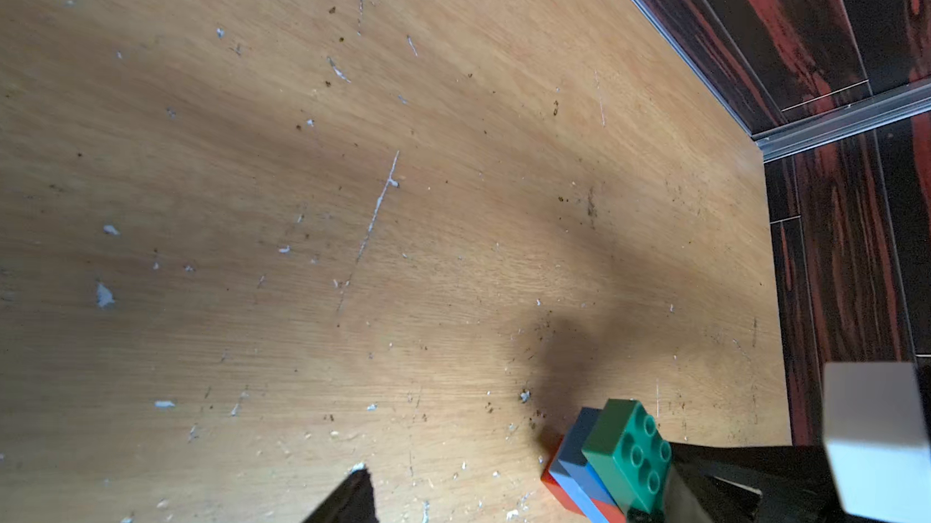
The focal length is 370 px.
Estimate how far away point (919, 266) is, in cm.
53.2
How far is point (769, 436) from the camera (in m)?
0.517
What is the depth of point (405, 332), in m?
0.190
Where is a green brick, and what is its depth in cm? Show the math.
Pixel: (626, 449)
Edge pixels: (599, 476), (661, 436)
Size in pixels = √((661 − 599)² + (476 − 436)²) = 74 px
Actual size ≈ 3.5 cm
Depth = focal length × actual size / size in pixels = 370 × 3.5 / 74 = 17.5 cm
